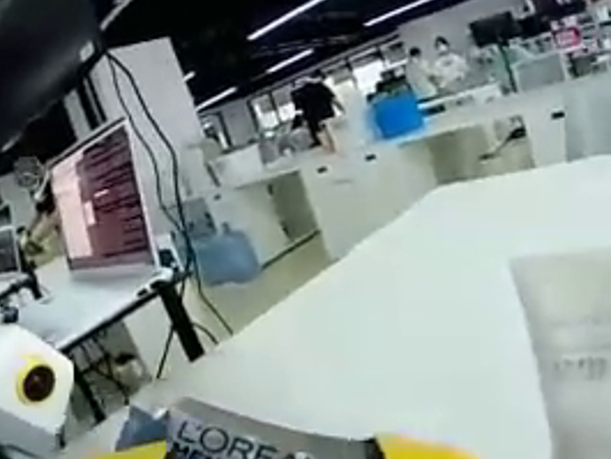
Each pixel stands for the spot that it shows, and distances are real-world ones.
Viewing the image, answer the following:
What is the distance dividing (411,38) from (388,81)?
624 millimetres

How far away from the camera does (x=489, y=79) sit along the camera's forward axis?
15.681 ft

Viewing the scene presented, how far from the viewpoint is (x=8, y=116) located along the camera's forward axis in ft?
2.201

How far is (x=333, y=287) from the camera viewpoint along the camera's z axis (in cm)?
79.8

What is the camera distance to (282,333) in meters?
0.680

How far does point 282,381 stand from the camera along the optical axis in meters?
0.541

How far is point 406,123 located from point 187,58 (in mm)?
3155

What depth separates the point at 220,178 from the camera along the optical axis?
398.0 cm

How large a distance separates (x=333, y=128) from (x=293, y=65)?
2.396m

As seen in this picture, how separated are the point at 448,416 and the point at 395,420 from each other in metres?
0.048

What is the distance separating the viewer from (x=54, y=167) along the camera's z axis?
0.863 metres

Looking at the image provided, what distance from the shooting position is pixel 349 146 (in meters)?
3.070

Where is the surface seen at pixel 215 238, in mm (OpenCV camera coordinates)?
(-704, 72, 3763)

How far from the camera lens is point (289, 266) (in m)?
3.710

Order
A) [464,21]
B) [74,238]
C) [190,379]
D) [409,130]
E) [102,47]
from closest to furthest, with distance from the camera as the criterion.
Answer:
[102,47], [190,379], [74,238], [409,130], [464,21]

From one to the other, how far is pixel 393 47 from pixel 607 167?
4.769 m

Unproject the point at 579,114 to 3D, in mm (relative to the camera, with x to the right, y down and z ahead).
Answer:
(722, -298, 1100)

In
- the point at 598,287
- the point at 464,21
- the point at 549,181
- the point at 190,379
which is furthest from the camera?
the point at 464,21

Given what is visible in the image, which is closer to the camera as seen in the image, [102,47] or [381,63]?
[102,47]

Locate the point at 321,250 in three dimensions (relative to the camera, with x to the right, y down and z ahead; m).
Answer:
(0.125, 0.161, 3.769)

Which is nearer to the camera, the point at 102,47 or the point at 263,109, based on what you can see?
the point at 102,47

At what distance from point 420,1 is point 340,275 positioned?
5.120 metres

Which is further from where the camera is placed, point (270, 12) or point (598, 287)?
point (270, 12)
